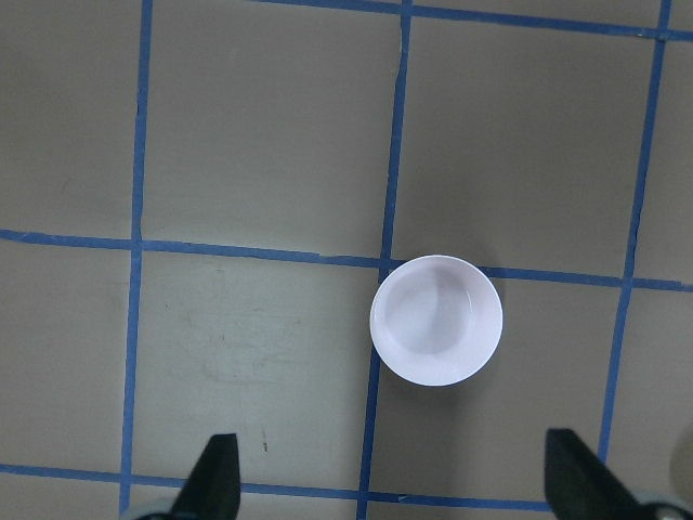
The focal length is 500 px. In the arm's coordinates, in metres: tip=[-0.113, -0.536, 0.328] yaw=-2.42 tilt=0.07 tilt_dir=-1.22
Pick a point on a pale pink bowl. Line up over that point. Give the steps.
Pale pink bowl: pixel (437, 321)
Where the gripper would land: (356, 303)
Gap right in the picture ≈ 0.081 m
Gap up in the picture ≈ -0.020 m
Picture right, in the arm's axes = (cos(yaw), sin(yaw)) = (cos(-2.42), sin(-2.42)) = (-0.751, -0.661)
Picture up, in the arm's axes = (-sin(yaw), cos(yaw)) = (0.661, -0.751)
Move = gap right × picture right + gap up × picture up = 0.081 × (-0.751, -0.661) + (-0.020) × (0.661, -0.751) = (-0.074, -0.039) m
Goal = tip + move = (-0.113, -0.536) + (-0.074, -0.039) = (-0.187, -0.575) m
Length of the move = √((-0.074)² + (-0.039)²) = 0.084 m
Lined up before moving (within 0.02 m)? 0.084 ≥ 0.02, so no
